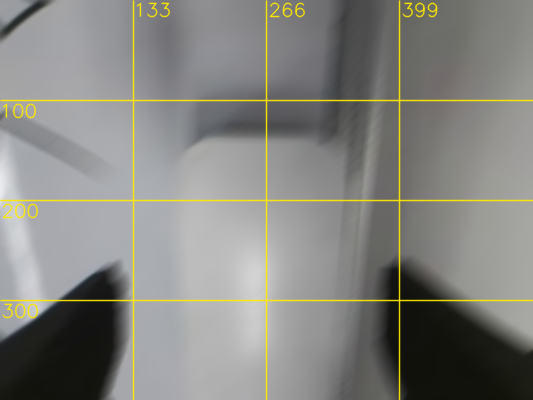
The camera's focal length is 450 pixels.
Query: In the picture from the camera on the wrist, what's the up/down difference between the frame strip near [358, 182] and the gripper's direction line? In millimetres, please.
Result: 5 mm up.
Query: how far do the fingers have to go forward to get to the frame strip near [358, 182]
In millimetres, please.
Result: 68 mm.
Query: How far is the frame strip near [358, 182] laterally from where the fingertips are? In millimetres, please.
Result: 46 mm right.
